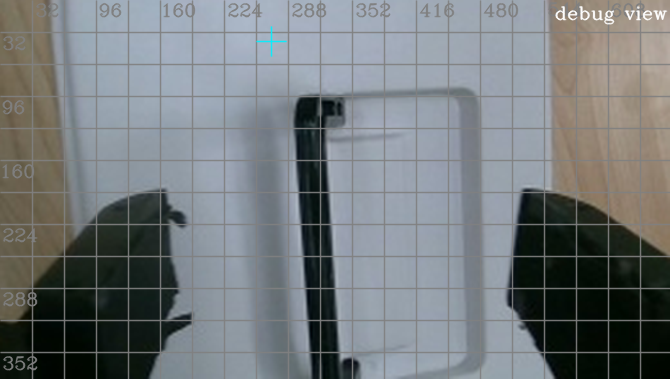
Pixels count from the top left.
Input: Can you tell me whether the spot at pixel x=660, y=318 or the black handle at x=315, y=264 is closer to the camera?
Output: the spot at pixel x=660, y=318
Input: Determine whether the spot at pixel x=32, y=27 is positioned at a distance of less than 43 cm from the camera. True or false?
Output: true
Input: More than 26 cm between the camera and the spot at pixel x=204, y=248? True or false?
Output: false
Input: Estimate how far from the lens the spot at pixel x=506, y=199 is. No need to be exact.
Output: 22 cm
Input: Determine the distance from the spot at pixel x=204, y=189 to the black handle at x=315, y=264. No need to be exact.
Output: 5 cm
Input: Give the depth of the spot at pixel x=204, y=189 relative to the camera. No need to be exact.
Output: 18 cm
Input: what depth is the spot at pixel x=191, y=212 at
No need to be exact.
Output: 18 cm
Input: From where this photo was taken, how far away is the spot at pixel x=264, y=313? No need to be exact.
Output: 19 cm
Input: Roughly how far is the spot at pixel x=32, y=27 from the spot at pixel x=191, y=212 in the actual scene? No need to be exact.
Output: 8 cm
